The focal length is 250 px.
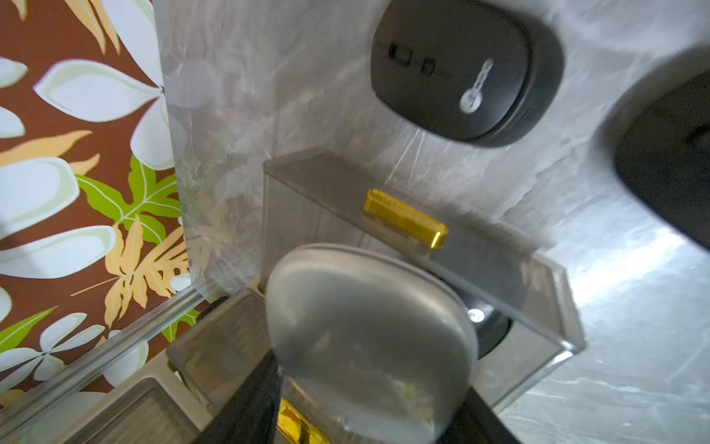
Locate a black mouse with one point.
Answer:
(496, 330)

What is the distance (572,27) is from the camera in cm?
11.5

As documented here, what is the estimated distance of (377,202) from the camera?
0.497 ft

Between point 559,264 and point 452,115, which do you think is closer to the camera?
point 452,115

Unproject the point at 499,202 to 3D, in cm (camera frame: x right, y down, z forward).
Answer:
(9.5, -1.1, 16.2)

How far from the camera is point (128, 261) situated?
1.444 feet

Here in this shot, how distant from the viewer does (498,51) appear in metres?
0.110

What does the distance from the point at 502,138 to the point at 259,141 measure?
0.719 ft

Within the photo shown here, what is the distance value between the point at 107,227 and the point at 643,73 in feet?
1.870

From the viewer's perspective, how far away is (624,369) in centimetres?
16.5

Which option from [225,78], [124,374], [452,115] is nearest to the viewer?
[452,115]

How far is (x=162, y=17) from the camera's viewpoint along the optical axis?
25.5 centimetres

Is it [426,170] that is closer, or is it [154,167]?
[426,170]

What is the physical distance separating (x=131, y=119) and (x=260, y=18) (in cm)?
24.8

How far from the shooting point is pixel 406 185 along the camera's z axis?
0.628 feet

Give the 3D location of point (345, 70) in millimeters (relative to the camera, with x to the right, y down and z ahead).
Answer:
(-6, -101, 178)

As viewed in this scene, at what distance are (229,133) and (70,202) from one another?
0.781 ft

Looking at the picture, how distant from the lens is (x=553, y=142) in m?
0.136
